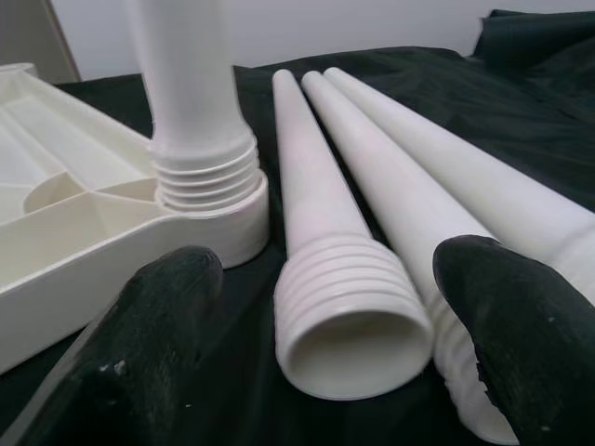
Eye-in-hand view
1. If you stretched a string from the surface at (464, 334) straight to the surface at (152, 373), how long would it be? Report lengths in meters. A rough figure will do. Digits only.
0.08
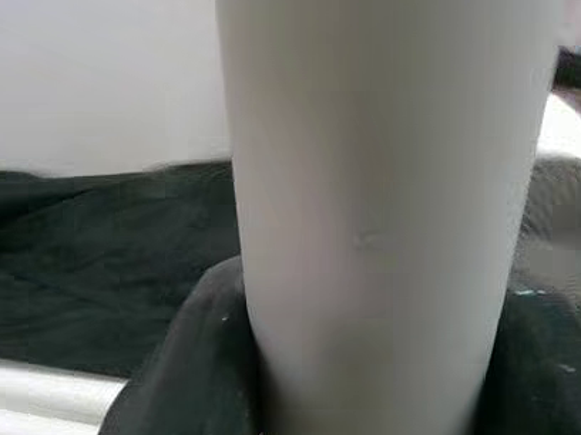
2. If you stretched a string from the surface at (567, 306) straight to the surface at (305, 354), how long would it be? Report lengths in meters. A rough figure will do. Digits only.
0.03
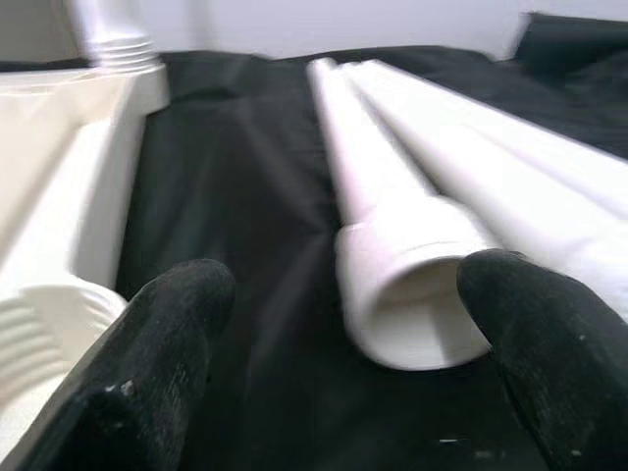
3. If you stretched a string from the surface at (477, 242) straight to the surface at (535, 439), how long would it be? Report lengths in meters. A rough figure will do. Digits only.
0.05
